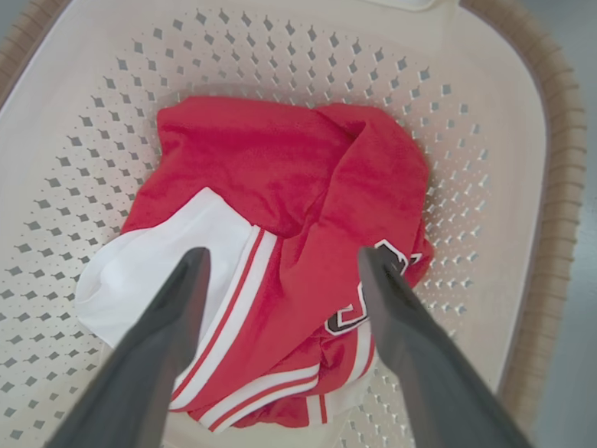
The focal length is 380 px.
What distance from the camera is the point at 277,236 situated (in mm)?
266

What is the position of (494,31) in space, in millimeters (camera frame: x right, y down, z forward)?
(77, -75, 143)

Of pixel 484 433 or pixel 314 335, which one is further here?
pixel 314 335

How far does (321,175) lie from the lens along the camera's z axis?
249 millimetres

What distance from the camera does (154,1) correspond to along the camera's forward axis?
0.610ft

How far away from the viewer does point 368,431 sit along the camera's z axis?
8.89 inches

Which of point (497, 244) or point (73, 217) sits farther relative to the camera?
point (73, 217)

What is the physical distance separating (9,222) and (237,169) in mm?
135

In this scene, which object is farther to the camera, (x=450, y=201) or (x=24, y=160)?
(x=450, y=201)

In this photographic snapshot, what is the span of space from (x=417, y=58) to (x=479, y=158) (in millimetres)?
58

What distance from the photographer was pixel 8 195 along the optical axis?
18.2 cm

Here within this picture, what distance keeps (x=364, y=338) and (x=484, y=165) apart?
4.63 inches

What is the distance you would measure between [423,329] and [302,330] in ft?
0.542

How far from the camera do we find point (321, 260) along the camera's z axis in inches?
9.04

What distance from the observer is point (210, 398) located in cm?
24.7

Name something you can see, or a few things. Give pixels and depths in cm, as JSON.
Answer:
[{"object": "basket", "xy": [557, 171], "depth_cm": 13.3}]

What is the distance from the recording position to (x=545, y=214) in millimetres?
135

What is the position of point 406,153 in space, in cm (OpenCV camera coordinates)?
(6.8, -4.4, 23.3)
